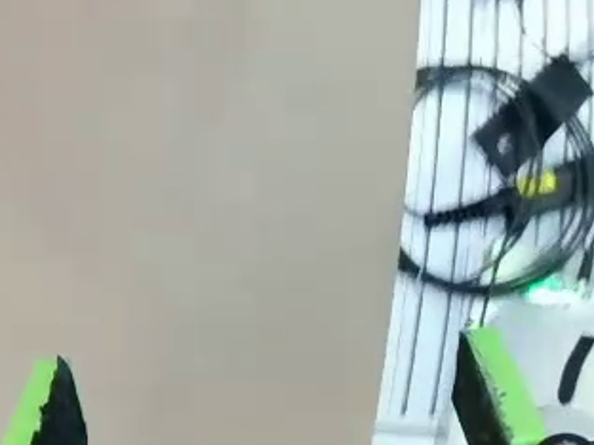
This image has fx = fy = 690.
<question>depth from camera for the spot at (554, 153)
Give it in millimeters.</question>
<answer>684 millimeters, roughly.</answer>
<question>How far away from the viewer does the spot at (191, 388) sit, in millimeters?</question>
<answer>Estimated at 497 millimeters.</answer>
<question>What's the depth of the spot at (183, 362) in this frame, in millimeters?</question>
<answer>498 millimeters or so.</answer>
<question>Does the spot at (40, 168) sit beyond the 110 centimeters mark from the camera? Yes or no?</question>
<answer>No.</answer>
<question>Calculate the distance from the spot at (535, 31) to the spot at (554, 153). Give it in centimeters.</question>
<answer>Around 13.8 centimeters.</answer>
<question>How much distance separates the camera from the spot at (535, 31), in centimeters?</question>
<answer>The depth is 70.7 centimeters.</answer>
